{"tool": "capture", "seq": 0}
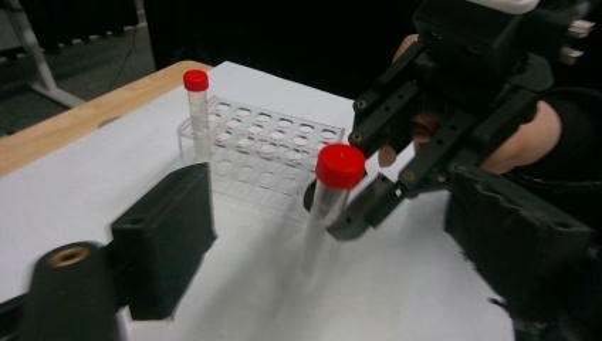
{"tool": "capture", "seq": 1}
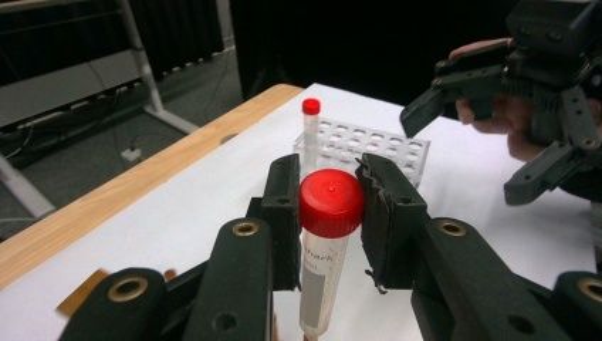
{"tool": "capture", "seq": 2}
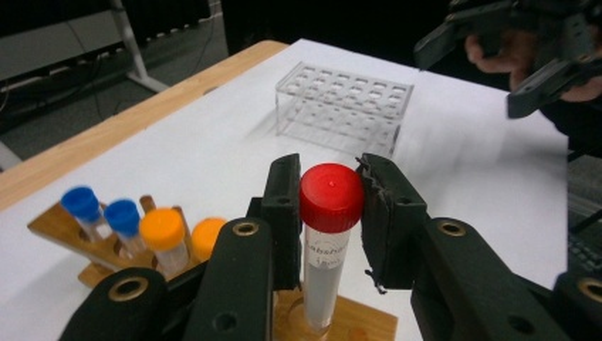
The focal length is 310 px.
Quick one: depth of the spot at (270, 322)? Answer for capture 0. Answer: 240 mm
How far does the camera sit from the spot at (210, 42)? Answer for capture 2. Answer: 2229 mm
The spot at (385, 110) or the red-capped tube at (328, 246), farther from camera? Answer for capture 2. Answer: the spot at (385, 110)
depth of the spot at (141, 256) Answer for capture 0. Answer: 70 mm
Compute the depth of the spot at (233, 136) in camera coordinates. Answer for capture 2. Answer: 417 mm
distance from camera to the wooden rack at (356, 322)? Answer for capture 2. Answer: 162 mm
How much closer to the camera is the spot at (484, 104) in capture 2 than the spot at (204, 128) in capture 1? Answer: 100 mm
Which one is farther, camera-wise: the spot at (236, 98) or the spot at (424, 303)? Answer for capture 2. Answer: the spot at (236, 98)
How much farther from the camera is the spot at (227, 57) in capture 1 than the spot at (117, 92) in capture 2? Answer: 887 mm
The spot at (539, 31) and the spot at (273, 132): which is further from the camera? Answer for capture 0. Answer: the spot at (273, 132)
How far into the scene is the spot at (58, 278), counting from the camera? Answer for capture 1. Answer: 320 mm
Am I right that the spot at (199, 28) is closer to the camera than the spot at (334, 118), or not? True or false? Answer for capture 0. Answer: false
